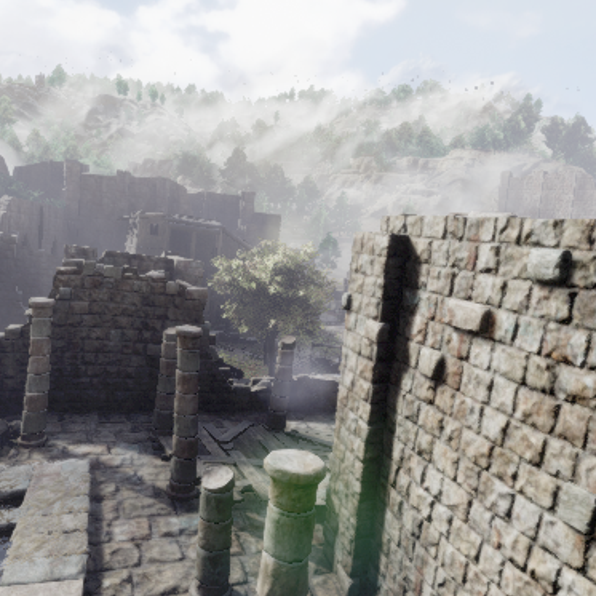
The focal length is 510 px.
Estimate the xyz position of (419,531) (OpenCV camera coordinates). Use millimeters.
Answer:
(1839, 3542, 7757)

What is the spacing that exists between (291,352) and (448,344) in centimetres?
912

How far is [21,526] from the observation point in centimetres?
946

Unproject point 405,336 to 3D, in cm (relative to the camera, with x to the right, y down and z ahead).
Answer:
(177, 64, 847)

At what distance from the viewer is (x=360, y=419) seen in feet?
29.6

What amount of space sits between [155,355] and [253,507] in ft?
23.4

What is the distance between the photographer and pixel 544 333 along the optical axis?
5.94 meters

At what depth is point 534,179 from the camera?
71932mm

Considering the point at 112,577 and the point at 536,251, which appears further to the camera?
the point at 112,577

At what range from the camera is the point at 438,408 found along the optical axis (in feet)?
24.8

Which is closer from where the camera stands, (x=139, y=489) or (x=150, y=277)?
(x=139, y=489)

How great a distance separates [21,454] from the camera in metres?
13.3

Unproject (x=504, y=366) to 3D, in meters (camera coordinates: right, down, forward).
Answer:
(2.59, 0.87, 6.45)

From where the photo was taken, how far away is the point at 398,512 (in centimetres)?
835

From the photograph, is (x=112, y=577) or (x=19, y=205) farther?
(x=19, y=205)

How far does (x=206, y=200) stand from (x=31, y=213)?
1045 inches

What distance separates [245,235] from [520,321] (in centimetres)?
5343

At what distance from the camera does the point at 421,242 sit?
26.9ft

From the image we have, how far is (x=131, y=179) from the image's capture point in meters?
55.8

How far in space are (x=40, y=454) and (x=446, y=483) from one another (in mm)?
10889

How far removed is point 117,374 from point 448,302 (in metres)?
12.8

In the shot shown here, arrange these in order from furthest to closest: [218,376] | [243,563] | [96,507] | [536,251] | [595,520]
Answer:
1. [218,376]
2. [96,507]
3. [243,563]
4. [536,251]
5. [595,520]

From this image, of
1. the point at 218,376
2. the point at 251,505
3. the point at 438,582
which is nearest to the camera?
the point at 438,582
